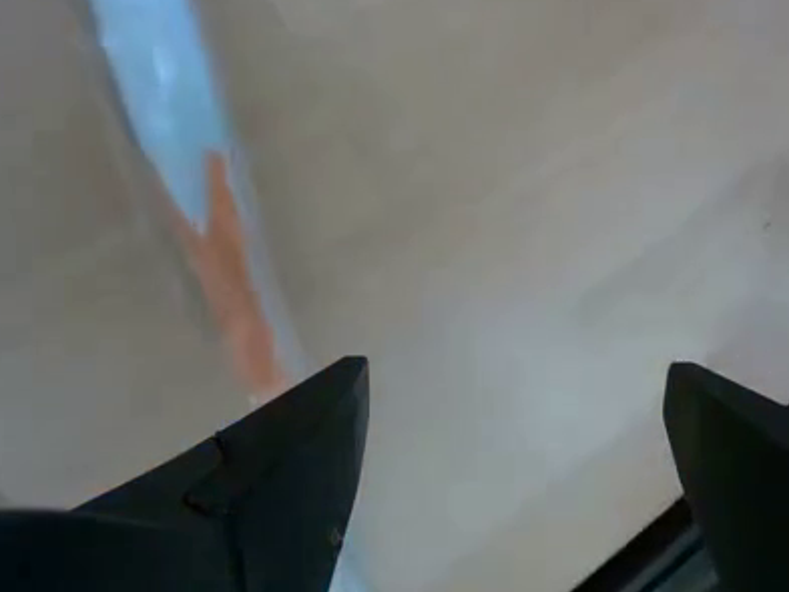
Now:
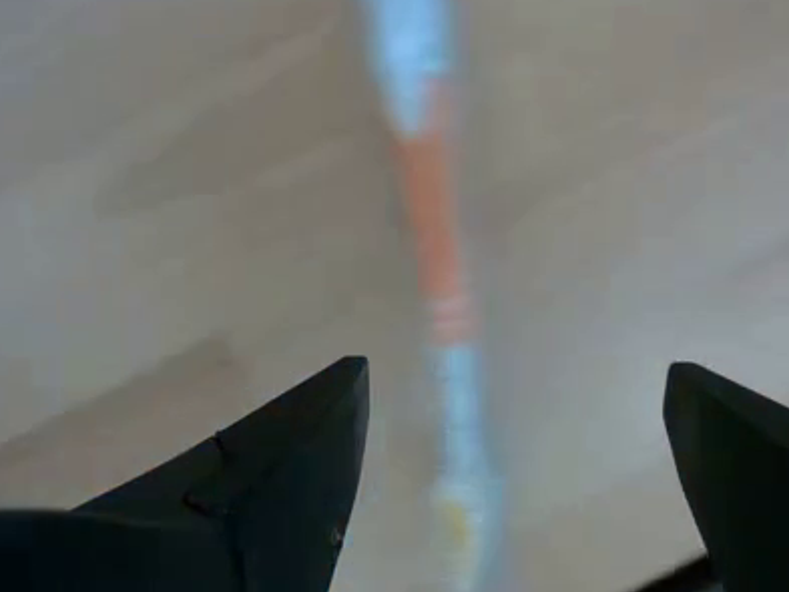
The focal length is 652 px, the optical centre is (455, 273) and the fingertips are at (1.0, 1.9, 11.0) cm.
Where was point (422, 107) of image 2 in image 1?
[209, 188]
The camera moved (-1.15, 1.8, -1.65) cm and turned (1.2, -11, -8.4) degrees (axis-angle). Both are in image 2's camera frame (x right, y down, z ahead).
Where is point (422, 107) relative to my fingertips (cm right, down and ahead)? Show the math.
In image 1: (209, 188)
Lens distortion: small
Corrected for the turn = (209, 188) rotated by (-1.2, 11, 8.4) degrees = (357, 181)
Parallax in y = 181 − 107 = 74 px
Pixels from centre = 181 − 273 = -92 px
Depth = (focal length × move down − pixels from centre × move ahead) / parallax = (652 × 1.8 − (-92) × (-1.65)) / 74 = (1173.6 − 151.8) / 74 = 1021.8 / 74 = 13.8 cm
Right of the camera = (x − centre x) × depth / focal length = (422 − 455) × 13.8 / 652 = -0.7 cm
Down from the camera = (y − centre y) × depth / focal length = (107 − 273) × 13.8 / 652 = -3.5 cm
From the fingertips = (right, down, depth) − fingertips = (-0.7, -3.5, 13.8) − (1.0, 1.9, 11.0) = (-1.7, -5.4, 2.8) cm
Between the fingers? no
